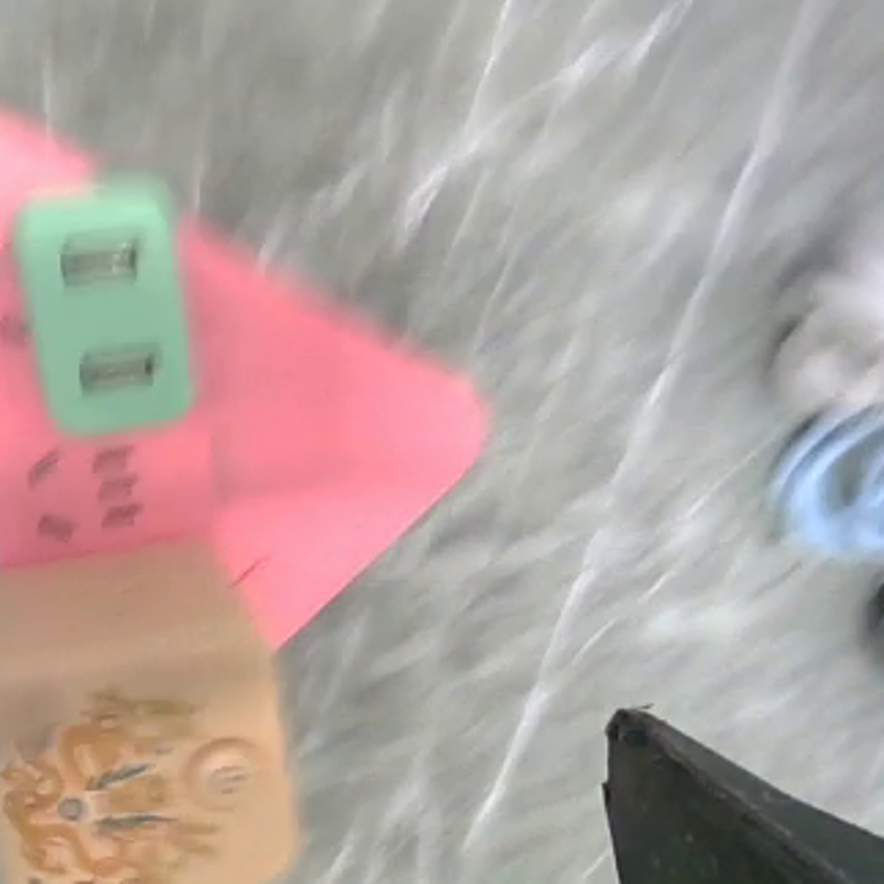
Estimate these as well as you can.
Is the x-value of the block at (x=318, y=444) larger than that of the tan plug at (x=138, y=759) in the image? Yes
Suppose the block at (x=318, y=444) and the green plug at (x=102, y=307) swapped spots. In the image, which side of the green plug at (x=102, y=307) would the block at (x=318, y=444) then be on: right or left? Left
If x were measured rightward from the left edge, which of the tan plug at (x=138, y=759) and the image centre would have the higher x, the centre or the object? The centre
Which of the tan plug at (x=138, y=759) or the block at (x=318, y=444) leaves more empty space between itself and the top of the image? The tan plug
